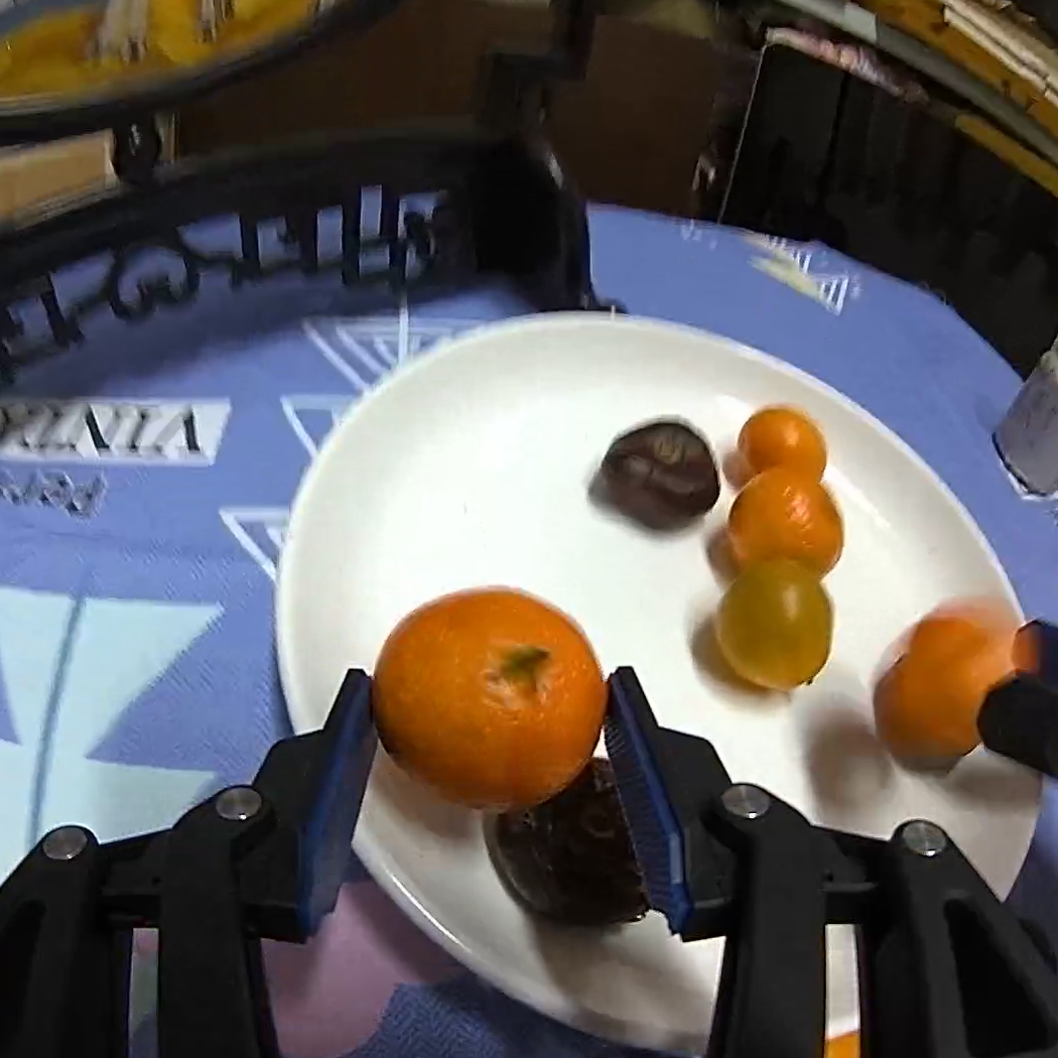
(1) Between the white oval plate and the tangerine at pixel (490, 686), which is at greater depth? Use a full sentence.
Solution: Out of the white oval plate and the tangerine at pixel (490, 686), the one further from the camera is the white oval plate.
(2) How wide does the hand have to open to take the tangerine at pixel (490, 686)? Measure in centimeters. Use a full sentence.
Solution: From the image, the width of the tangerine at pixel (490, 686) is estimated at 4.3 cm.
